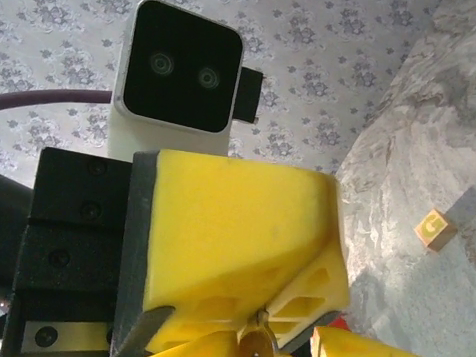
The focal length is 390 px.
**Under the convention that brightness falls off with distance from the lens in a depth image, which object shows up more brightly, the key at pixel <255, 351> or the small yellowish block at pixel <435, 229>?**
the key

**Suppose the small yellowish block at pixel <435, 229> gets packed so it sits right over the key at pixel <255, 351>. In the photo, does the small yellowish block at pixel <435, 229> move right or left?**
left

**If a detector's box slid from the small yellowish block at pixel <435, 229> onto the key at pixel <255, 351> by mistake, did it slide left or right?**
left

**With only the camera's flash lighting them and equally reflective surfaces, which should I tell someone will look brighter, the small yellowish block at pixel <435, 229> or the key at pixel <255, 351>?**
the key

